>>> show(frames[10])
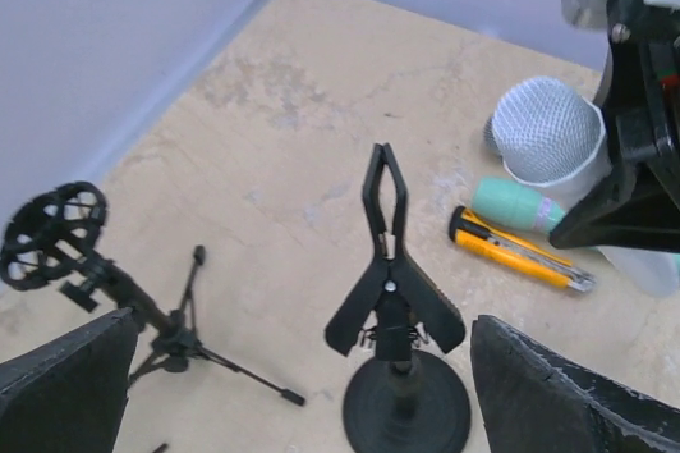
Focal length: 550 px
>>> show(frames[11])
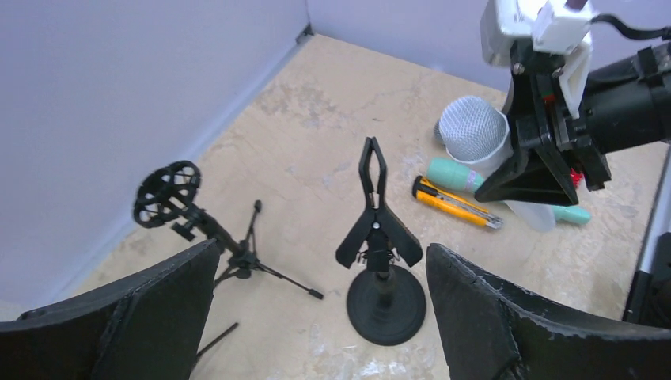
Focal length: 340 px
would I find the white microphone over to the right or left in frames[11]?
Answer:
right
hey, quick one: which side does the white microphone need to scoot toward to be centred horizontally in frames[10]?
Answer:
left
